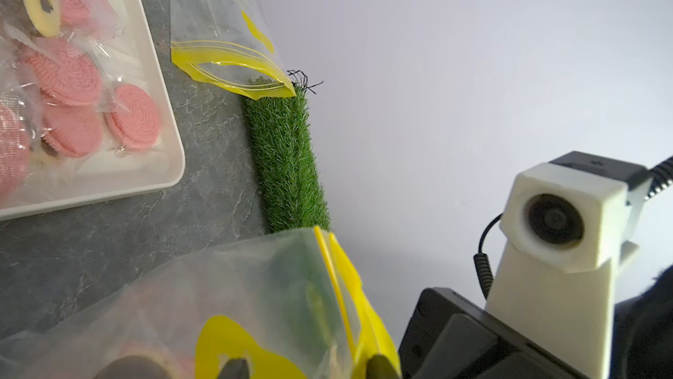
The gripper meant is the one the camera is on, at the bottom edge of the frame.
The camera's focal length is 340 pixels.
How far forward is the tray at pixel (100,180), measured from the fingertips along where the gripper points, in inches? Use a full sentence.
The remaining forward travel before the fingers are even with the tray at pixel (100,180) is 5.5 in.
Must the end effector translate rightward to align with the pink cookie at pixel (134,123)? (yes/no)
no
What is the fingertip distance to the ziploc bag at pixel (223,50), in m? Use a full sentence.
Measured from the fingertips, the ziploc bag at pixel (223,50) is 0.335 m away.
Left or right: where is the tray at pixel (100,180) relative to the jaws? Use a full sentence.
Measured against the claw, the tray at pixel (100,180) lies left.
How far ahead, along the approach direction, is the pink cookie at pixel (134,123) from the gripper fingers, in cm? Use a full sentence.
Moving straight along its axis, the tool tip reaches the level of the pink cookie at pixel (134,123) after 18.5 cm.
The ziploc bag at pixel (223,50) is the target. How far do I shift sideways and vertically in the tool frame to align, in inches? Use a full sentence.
Aligning the claw with the ziploc bag at pixel (223,50) in the gripper's own frame takes 3.2 in to the left and 1.6 in up.
